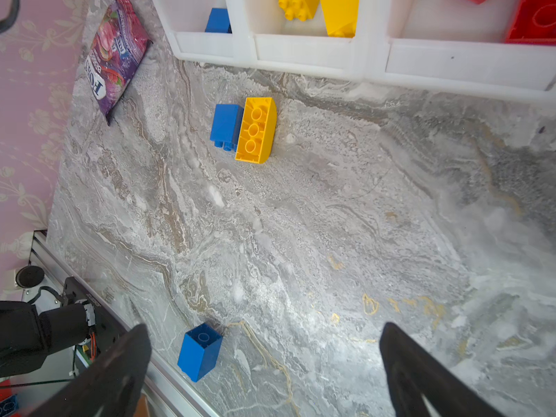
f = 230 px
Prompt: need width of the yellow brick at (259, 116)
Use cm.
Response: The yellow brick at (259, 116): about 3.8 centimetres.

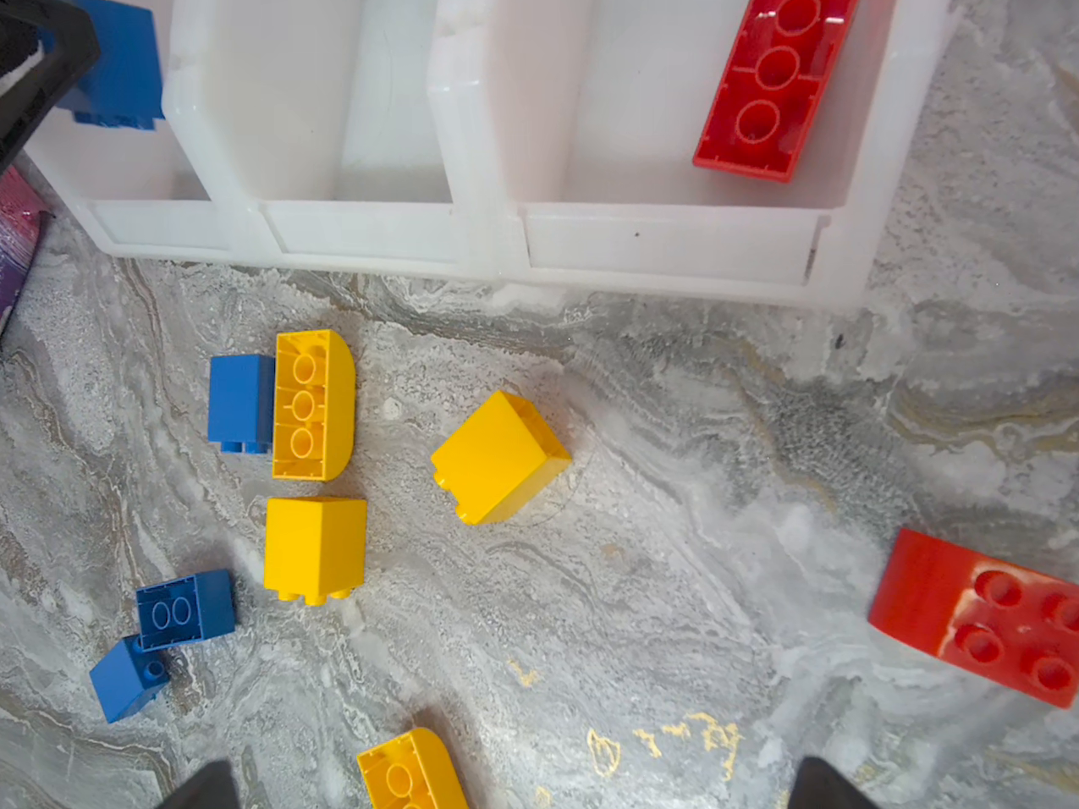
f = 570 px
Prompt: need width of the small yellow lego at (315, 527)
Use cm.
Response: The small yellow lego at (315, 527): about 4.4 centimetres.

